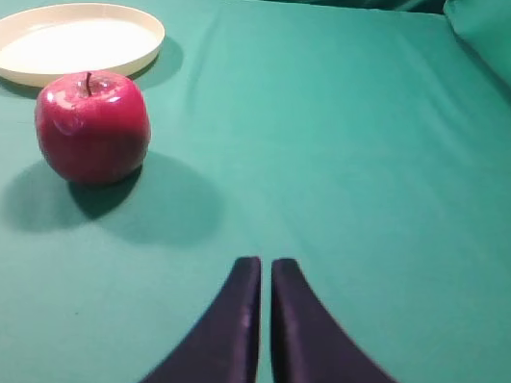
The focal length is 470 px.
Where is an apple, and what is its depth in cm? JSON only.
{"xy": [91, 117], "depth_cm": 30.0}
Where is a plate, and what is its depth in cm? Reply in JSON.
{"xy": [38, 45], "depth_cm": 49.5}
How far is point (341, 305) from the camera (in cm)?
26.9
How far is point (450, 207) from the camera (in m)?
0.34
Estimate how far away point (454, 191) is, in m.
0.35
